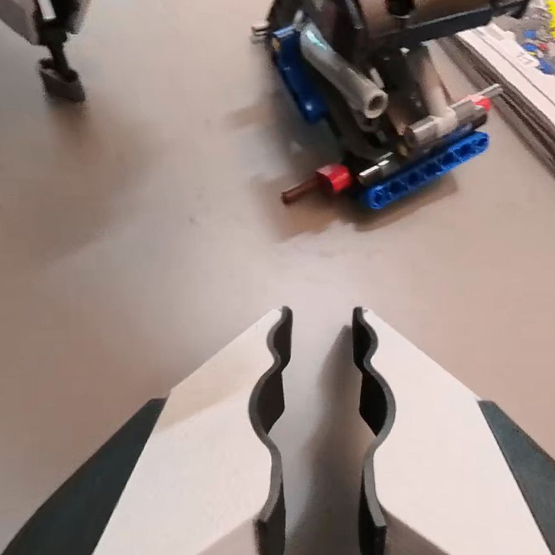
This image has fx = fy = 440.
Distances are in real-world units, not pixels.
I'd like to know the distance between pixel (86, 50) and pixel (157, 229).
Approx. 8.0cm.

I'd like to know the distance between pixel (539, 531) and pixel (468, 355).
Approx. 10.4cm.

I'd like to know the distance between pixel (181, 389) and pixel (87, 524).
Approx. 3.4cm.

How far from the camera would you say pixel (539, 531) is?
Approx. 5.8cm.

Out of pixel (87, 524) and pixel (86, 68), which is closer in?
Pixel (87, 524).

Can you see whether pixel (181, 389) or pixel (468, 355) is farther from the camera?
Pixel (468, 355).

